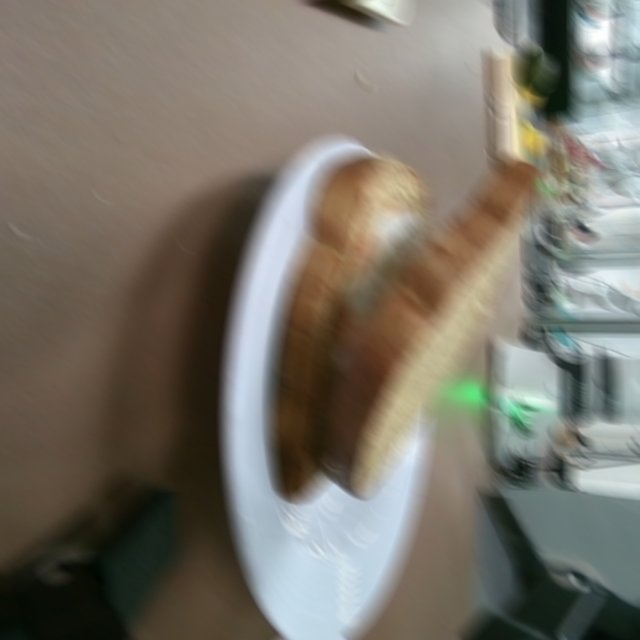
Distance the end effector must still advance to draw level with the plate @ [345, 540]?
3.0 inches.

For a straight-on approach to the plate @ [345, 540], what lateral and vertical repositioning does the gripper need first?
0.1 inches to the right, 1.8 inches down.

